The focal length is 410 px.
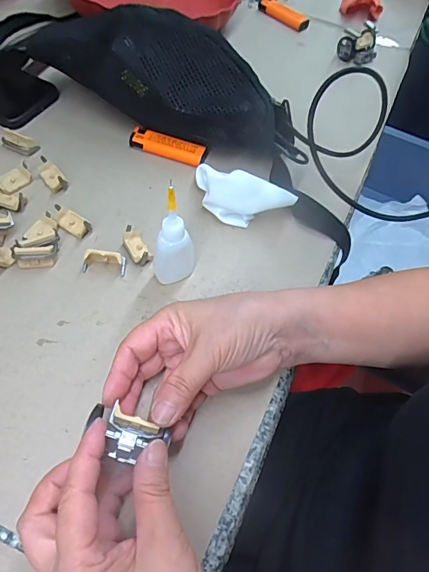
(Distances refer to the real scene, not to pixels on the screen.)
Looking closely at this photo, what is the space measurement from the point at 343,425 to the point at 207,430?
0.123 meters

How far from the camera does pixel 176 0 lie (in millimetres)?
664

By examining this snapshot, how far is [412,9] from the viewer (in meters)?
0.698

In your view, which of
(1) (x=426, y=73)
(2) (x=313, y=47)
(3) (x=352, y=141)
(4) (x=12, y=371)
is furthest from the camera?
(1) (x=426, y=73)

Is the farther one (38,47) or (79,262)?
(38,47)

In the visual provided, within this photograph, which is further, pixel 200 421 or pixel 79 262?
pixel 79 262

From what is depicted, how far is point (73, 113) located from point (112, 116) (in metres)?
0.045

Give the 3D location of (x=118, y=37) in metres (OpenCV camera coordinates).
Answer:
(-0.093, -0.237, 0.409)

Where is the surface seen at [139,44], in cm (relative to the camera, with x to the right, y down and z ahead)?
(-7.2, -23.0, 40.8)

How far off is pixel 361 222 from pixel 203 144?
0.443m

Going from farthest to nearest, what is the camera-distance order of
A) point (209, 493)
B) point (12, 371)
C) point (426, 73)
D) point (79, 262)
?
1. point (426, 73)
2. point (79, 262)
3. point (12, 371)
4. point (209, 493)

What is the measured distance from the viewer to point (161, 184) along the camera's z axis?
0.418 m

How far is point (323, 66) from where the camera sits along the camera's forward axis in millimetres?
607

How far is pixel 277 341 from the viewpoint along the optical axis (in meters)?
0.271

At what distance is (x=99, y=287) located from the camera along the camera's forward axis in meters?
0.347

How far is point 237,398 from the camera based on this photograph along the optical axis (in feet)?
0.986

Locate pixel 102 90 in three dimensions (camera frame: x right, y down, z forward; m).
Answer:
(-0.115, -0.199, 0.433)

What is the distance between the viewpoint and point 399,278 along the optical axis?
12.72 inches

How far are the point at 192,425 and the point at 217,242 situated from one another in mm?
175

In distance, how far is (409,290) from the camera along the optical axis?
1.033 ft

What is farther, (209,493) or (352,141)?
(352,141)

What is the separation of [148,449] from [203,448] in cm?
7.4

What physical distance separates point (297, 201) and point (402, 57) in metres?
0.378
